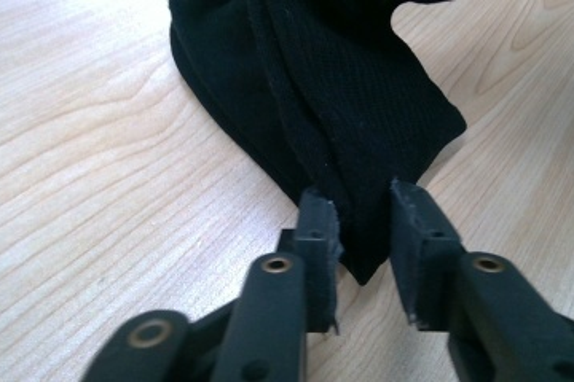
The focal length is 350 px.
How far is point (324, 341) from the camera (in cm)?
11.3
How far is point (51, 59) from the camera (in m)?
0.157
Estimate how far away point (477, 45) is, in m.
0.199
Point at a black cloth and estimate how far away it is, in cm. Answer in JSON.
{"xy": [306, 78], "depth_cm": 10.2}
